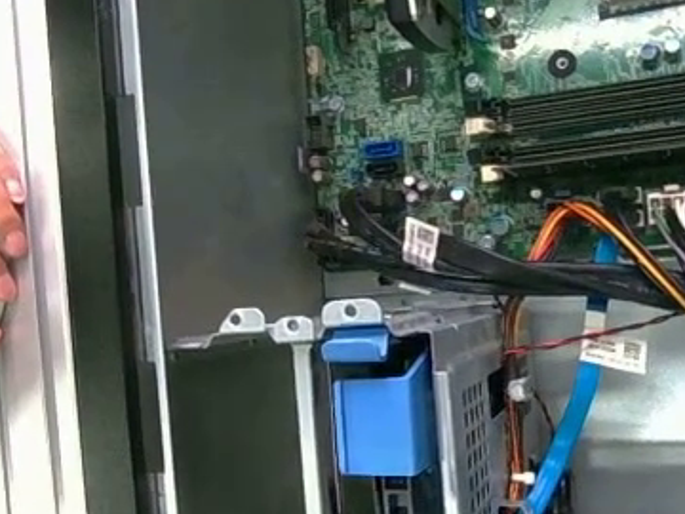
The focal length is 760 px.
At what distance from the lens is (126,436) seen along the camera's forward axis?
0.705 feet

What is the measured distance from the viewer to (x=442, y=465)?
206 mm

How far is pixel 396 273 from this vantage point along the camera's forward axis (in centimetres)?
28.9

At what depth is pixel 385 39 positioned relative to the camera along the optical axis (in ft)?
1.160

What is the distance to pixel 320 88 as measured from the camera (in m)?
0.365

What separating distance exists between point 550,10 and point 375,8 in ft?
0.268

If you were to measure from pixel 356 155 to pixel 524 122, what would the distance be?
0.265ft

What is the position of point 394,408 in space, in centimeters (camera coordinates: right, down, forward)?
(1.4, 4.0, 19.9)

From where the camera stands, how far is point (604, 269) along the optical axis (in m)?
0.268

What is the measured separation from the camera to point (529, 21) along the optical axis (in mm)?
325

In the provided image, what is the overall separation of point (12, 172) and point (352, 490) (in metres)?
0.350

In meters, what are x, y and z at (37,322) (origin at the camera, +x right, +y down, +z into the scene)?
(-0.184, 0.040, 0.468)

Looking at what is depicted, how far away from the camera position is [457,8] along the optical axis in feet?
1.033

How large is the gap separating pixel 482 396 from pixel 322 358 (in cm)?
6.0

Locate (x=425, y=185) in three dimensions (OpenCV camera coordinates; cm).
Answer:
(3.7, -3.1, 33.4)

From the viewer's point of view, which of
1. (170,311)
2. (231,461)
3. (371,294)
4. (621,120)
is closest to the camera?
(170,311)

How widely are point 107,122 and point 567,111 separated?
18.6 centimetres

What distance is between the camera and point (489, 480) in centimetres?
24.5

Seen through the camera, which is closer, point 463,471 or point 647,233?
point 463,471

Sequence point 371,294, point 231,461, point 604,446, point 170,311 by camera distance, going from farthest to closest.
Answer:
point 371,294
point 604,446
point 231,461
point 170,311

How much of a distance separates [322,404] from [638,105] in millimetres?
181

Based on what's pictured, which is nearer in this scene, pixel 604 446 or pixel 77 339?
pixel 77 339

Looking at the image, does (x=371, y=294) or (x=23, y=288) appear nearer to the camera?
(x=371, y=294)
